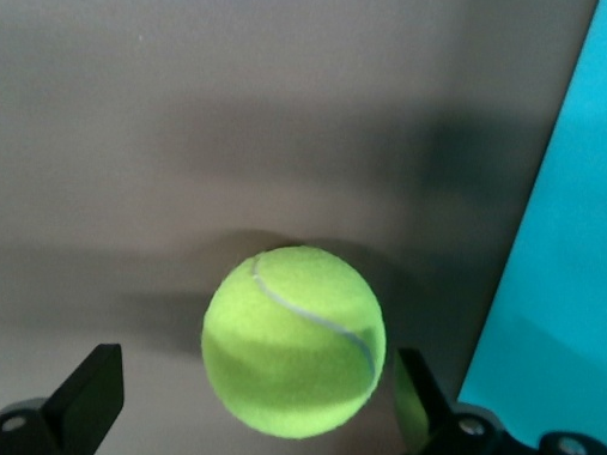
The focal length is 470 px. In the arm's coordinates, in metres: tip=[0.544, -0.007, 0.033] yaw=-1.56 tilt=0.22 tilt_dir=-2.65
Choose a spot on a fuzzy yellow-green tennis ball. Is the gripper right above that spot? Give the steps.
Fuzzy yellow-green tennis ball: at (293, 333)
Where the gripper would land: (262, 357)
Gap right in the picture ~ 0.009 m
Gap up in the picture ~ 0.019 m
Picture right, in the arm's axes = (cos(yaw), sin(yaw)) = (cos(-1.56), sin(-1.56)) = (0.011, -1.000)
Picture up, in the arm's axes = (-sin(yaw), cos(yaw)) = (1.000, 0.011)
Move = gap right * picture right + gap up * picture up = 0.009 * (0.011, -1.000) + 0.019 * (1.000, 0.011) = (0.019, -0.009) m
Goal = tip + move = (0.544, -0.007) + (0.019, -0.009) = (0.563, -0.016) m
Distance to move = sqrt(0.019**2 + (-0.009)**2) = 0.021 m
Lined up (within 0.02 m)? 0.021 >= 0.02, so no
